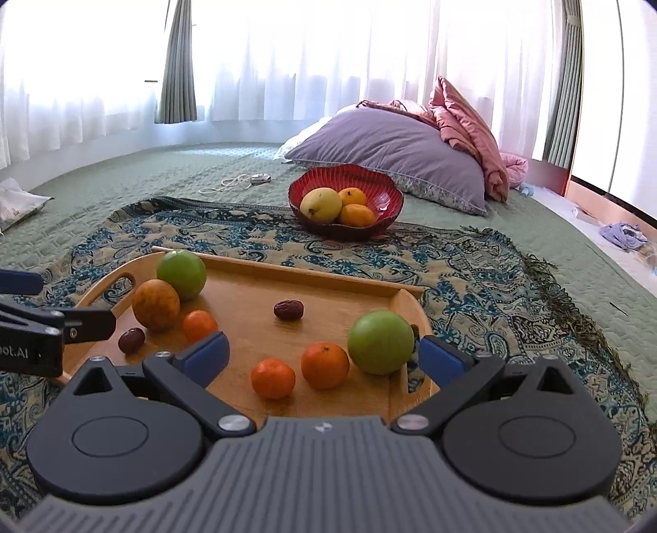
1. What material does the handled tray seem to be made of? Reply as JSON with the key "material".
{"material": "wood"}
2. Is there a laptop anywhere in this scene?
No, there isn't.
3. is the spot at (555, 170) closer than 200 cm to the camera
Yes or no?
yes
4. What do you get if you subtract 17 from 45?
Subtracting 17 from 45 gives 28.
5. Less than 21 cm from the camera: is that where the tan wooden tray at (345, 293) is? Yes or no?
no
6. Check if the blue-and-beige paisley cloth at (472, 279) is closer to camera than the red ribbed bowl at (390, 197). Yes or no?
yes
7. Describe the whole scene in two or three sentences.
A wooden tray with assorted fruit rests on a patterned cloth, with a red bowl of more fruit behind it. A purple-grey pillow and some pink fabric lie farther back, in front of sheer white curtains. Black gripper parts with blue pads fill the foreground.
